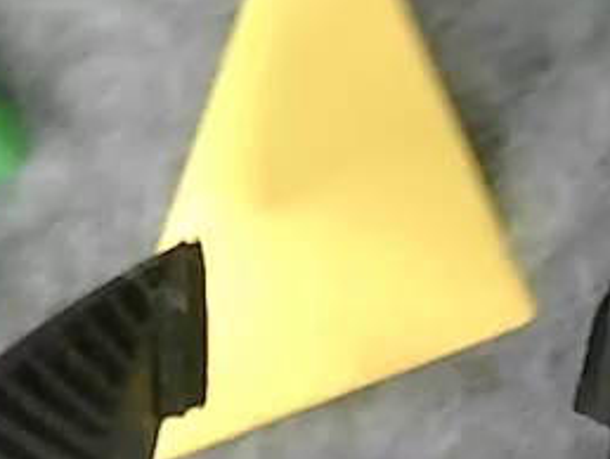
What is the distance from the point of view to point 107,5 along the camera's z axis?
0.136 metres

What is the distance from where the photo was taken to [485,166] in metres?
0.147

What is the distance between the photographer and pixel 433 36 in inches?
5.46

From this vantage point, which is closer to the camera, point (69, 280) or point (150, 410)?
point (150, 410)

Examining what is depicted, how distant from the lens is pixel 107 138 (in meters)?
0.144

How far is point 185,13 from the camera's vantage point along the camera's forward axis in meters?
0.136

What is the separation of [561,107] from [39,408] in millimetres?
80

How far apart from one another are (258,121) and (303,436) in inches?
1.97

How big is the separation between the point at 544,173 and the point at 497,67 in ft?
0.055

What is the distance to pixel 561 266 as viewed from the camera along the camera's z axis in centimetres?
15.3

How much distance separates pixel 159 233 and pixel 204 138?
1.6 centimetres

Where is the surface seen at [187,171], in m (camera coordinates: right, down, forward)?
(-0.016, -0.008, 0.145)

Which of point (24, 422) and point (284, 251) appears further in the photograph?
point (284, 251)

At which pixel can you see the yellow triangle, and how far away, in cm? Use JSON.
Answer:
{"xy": [329, 133], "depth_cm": 14.3}

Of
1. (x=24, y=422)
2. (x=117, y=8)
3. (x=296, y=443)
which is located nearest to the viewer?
(x=24, y=422)

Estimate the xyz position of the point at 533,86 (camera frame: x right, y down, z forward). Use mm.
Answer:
(30, -19, 142)

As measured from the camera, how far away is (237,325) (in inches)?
6.07

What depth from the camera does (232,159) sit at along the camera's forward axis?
0.144 metres
